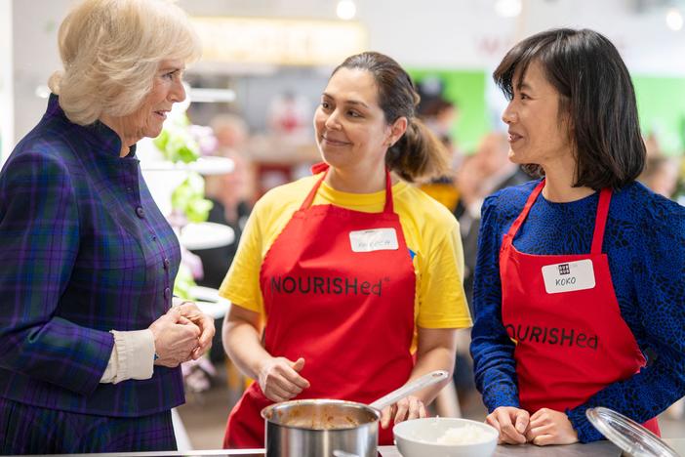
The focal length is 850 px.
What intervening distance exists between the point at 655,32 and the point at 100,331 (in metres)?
5.76

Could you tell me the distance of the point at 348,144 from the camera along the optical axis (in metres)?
2.25

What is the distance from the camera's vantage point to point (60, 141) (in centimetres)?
168

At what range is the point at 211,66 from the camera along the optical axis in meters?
6.80

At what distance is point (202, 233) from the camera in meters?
3.46

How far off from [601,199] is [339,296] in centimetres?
69

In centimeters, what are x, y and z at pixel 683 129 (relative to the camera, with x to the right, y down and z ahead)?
(254, -74, 636)

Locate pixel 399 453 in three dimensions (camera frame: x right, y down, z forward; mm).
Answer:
(107, 421, 1598)

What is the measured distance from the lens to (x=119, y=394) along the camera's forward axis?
1.73 meters

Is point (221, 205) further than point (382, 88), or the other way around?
point (221, 205)

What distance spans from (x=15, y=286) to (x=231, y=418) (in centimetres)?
91

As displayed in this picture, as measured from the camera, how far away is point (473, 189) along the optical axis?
5742 millimetres

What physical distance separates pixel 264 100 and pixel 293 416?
5.79m

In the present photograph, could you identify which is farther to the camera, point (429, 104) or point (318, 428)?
point (429, 104)

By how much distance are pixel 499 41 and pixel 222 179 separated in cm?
250

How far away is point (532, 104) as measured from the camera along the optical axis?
75.0 inches

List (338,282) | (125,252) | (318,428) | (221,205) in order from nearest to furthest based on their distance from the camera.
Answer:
(318,428) < (125,252) < (338,282) < (221,205)

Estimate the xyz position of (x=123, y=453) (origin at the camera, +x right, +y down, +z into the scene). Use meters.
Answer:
(-0.41, 0.43, 1.62)

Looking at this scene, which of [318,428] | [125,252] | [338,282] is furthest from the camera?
[338,282]

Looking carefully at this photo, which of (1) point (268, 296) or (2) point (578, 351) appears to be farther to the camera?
(1) point (268, 296)

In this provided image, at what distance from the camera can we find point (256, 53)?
6777 mm

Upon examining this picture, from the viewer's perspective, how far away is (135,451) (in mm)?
1746

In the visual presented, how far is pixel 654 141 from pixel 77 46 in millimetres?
5347
